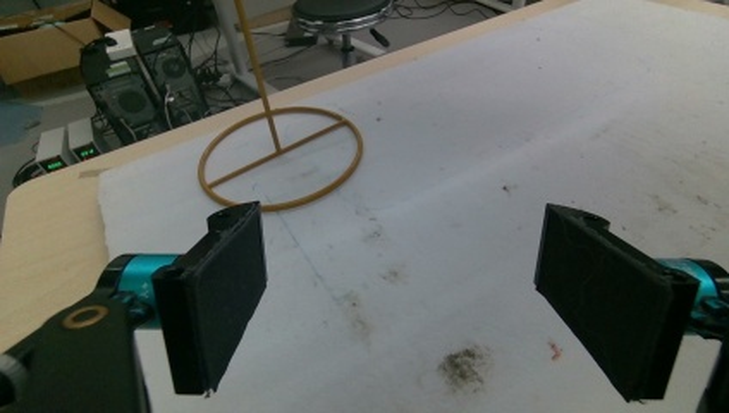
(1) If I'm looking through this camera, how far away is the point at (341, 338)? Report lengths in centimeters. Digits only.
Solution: 23.3
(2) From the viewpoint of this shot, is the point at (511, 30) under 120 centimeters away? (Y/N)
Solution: Y
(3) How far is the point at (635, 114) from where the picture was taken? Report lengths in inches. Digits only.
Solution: 14.7
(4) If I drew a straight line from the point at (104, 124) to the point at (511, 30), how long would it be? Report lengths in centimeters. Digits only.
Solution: 151.1
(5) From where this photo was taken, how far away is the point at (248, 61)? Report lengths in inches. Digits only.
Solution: 74.9
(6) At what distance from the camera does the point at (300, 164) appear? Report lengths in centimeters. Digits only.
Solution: 35.8
